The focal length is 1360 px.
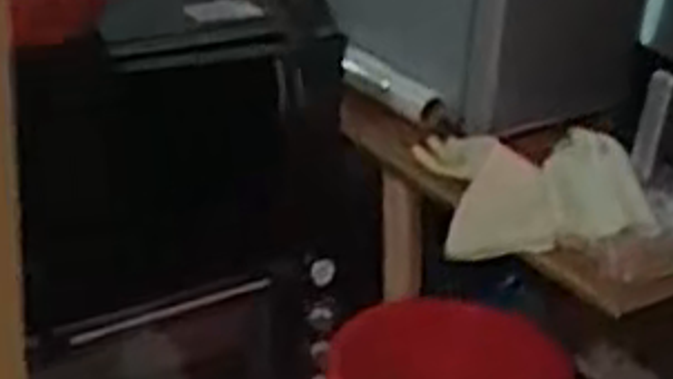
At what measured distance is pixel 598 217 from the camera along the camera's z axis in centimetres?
156.4

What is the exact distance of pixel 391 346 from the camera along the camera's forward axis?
1745 millimetres

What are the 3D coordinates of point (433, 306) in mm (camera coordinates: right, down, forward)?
(123, 148, 1734)

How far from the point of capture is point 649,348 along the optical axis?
1.871 meters

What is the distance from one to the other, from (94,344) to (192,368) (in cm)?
15.6

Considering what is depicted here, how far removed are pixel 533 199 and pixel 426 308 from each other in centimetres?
25.5

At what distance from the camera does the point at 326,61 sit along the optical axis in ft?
5.463

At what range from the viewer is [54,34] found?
1542mm

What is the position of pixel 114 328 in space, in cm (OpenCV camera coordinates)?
(-25.8, 16.2, 161.7)

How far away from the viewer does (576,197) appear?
5.081ft

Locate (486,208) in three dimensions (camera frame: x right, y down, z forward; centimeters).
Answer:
(17.3, 2.2, 155.9)

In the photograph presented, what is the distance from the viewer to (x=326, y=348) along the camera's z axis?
174.9cm

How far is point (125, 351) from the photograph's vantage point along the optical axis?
1.664 m

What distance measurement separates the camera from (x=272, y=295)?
171.2cm
